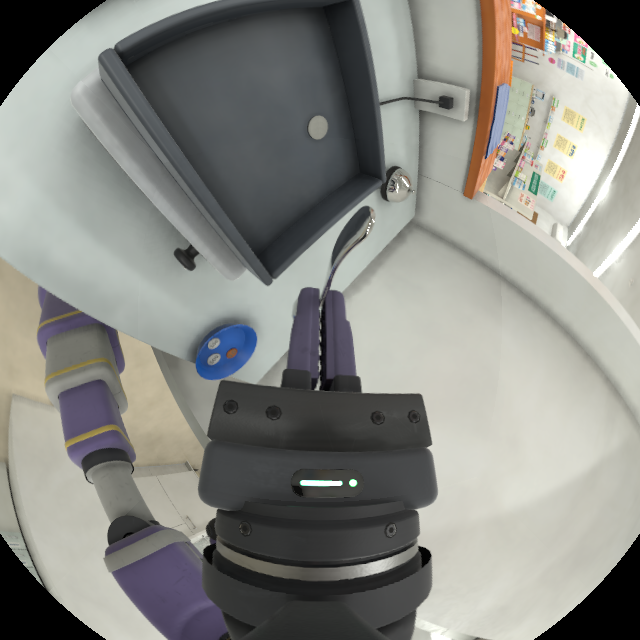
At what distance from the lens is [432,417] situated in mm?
444

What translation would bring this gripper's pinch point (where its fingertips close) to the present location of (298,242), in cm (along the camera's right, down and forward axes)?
(-1.9, -5.5, 6.1)

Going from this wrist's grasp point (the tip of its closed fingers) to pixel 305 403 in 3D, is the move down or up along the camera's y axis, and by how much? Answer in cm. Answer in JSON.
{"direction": "down", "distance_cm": 3.6}

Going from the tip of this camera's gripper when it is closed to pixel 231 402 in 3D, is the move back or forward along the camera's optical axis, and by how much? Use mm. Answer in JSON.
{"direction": "back", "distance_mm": 68}

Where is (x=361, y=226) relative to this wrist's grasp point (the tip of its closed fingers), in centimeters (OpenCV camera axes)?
(0.9, -1.0, -8.1)

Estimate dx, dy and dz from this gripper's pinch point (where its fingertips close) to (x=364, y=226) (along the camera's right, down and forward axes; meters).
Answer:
(0.010, -0.010, -0.082)

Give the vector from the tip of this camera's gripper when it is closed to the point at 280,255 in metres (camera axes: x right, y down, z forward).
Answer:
(-0.034, -0.043, 0.060)

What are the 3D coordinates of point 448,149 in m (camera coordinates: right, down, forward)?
(0.290, -0.385, 0.366)

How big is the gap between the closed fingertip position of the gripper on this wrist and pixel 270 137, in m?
0.127

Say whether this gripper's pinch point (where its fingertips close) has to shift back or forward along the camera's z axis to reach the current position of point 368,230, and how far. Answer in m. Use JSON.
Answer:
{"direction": "back", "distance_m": 0.082}

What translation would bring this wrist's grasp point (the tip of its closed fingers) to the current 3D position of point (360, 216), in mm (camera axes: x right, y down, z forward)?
(9, -13, -80)

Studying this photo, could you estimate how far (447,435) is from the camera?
1.372 ft

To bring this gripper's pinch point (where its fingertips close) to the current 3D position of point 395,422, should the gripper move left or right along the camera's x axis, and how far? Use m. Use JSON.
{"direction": "right", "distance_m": 0.023}

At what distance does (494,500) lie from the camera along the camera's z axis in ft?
1.028

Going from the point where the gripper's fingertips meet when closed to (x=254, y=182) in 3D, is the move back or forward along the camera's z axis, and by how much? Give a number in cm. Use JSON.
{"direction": "forward", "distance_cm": 1.9}

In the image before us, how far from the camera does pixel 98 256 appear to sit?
144mm

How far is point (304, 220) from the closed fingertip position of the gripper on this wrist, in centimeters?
10.9

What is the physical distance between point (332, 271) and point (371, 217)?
0.028 metres
